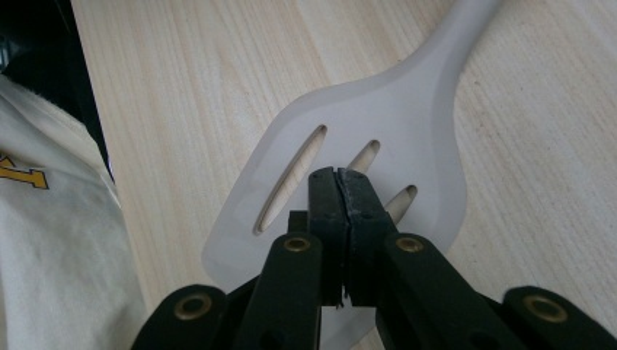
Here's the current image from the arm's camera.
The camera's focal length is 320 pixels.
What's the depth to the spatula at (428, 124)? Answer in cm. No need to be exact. It's roughly 11 cm from the lens.
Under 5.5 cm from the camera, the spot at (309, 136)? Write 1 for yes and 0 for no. 0
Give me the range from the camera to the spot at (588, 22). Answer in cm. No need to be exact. About 11 cm.
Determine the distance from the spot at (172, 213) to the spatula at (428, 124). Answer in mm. About 109 mm apart.
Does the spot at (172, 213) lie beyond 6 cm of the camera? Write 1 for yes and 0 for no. 1
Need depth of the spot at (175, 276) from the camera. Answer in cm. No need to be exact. I'd estimate 13 cm.
